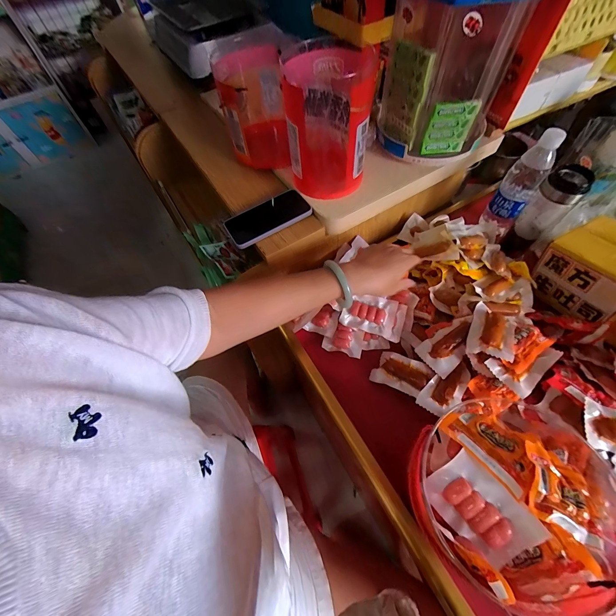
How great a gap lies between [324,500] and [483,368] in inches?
34.23

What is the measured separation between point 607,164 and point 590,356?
0.434 meters

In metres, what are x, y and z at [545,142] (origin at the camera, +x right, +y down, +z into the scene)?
(0.415, -0.290, 0.486)

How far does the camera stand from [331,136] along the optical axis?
1.749 ft

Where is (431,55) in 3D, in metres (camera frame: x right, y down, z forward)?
(0.185, -0.378, 0.417)

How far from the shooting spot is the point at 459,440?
303 millimetres

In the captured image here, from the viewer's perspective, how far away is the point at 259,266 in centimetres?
49.1

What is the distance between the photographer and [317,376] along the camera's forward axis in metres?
0.515

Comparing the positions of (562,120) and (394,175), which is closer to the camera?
(394,175)

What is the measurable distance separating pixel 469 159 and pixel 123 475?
74.4 cm

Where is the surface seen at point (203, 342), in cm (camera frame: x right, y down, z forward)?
(-12.8, 4.2, 34.2)

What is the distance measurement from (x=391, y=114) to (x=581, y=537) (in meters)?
0.648

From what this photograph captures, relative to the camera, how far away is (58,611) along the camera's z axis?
150mm

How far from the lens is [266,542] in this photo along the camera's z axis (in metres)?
0.375

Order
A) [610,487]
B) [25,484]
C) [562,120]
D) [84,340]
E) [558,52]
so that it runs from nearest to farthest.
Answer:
[25,484], [84,340], [610,487], [558,52], [562,120]

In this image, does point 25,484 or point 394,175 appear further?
point 394,175

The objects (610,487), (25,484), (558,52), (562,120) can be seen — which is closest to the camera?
(25,484)

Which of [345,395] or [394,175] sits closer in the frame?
[345,395]

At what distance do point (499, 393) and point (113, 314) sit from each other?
0.480 metres

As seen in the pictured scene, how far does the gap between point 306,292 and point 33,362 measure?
0.288 metres

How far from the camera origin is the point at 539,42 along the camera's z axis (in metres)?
0.456

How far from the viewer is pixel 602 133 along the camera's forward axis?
62.4cm

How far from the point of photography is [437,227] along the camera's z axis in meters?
0.580
